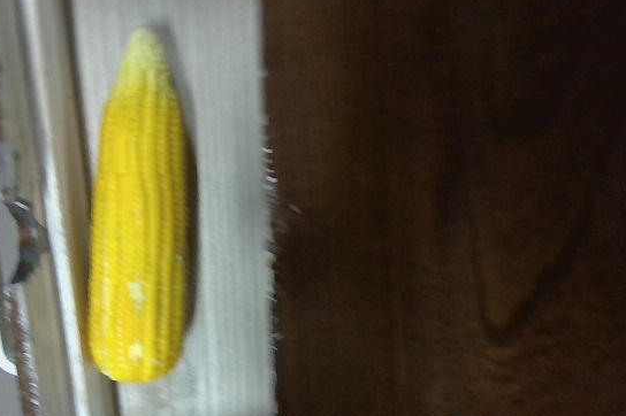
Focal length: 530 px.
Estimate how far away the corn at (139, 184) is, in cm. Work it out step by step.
Real size ≈ 18.3 cm
Edge pixels: (134, 381), (143, 29)
Size in the image = √((143 - 134)² + (381 - 29)²) = 352 px
Distance from the camera = focal length × real size / size in the image = 530 × 18.3 / 352 = 27.6 cm
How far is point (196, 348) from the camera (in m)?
0.313
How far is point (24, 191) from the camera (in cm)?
24.6
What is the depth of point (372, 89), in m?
0.211
